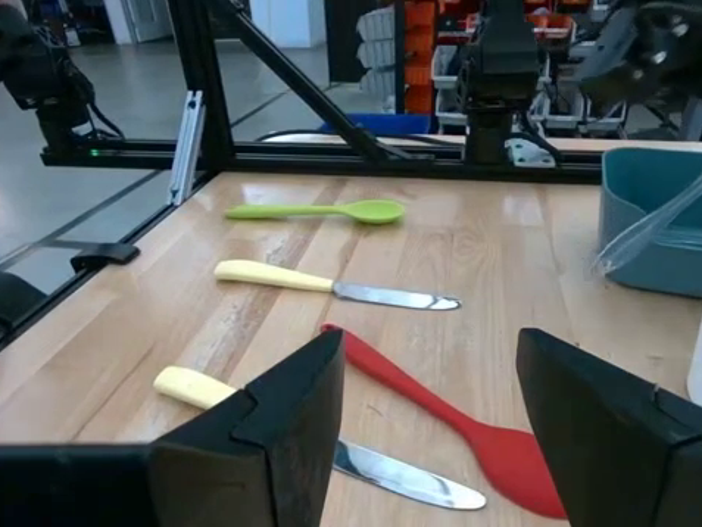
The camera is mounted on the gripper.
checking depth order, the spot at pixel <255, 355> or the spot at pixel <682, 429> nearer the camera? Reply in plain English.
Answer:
Comparing how far the spot at pixel <255, 355> and the spot at pixel <682, 429> are from the camera, the nearer is the spot at pixel <682, 429>.
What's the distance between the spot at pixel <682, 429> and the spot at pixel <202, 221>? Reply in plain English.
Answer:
The distance from the spot at pixel <682, 429> to the spot at pixel <202, 221> is 53.8 cm.
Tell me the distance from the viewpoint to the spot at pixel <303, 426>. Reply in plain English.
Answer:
Relative to the camera, the spot at pixel <303, 426> sits at a depth of 7.2 cm.
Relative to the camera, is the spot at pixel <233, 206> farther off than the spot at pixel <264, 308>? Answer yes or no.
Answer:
Yes
